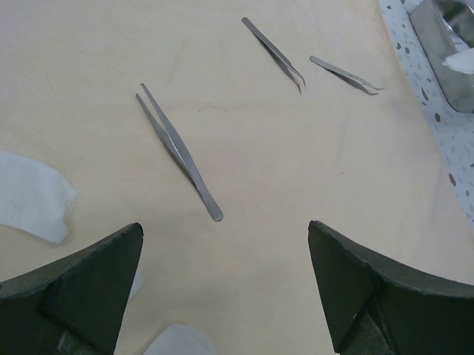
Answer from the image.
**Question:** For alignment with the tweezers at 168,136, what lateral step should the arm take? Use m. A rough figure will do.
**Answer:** My estimate is 0.06 meters to the left.

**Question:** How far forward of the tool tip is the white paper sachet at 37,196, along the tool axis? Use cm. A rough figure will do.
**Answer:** 4 centimeters along the approach axis.

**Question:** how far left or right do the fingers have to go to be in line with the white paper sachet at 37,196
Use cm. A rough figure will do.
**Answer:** Maybe 13 centimeters to the left.

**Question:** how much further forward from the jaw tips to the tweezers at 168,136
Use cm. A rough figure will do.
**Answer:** Still 12 centimeters.

